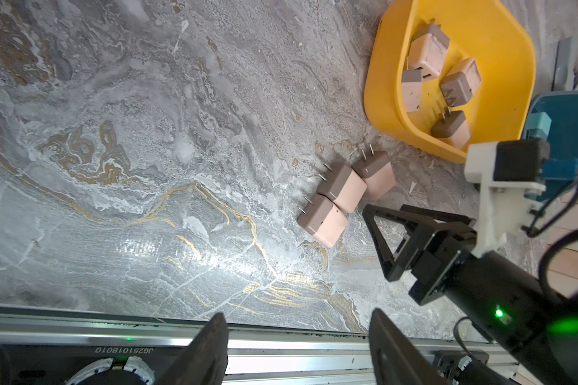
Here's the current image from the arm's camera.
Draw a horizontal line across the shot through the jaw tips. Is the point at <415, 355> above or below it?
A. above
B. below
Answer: B. below
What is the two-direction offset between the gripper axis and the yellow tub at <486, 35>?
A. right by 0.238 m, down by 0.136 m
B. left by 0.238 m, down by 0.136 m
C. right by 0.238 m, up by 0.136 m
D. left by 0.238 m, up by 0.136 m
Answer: C. right by 0.238 m, up by 0.136 m
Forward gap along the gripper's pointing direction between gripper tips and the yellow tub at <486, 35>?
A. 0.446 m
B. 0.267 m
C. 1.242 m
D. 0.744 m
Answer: B. 0.267 m
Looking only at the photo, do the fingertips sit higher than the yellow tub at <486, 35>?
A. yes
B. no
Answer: B. no
